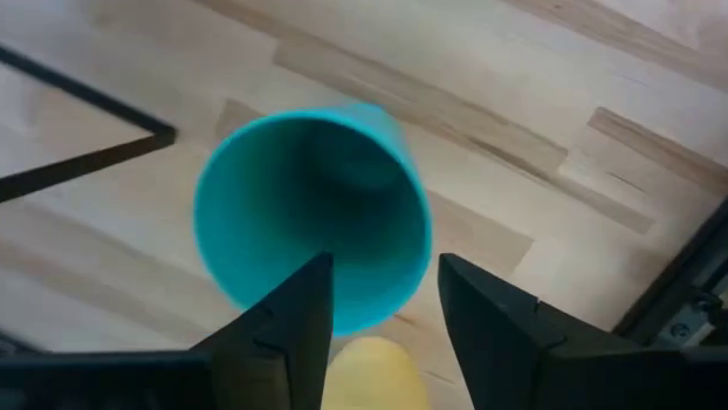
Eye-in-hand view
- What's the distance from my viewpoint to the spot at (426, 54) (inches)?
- Looks like 8.5 inches.
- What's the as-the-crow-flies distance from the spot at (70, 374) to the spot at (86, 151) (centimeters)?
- 28.0 centimeters or so.
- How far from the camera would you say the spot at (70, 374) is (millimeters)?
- About 33 millimeters.
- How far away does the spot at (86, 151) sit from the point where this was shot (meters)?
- Somewhere near 0.255 meters.
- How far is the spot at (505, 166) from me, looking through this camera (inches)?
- It's roughly 9.2 inches from the lens.
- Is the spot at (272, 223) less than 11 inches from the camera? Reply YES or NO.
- YES
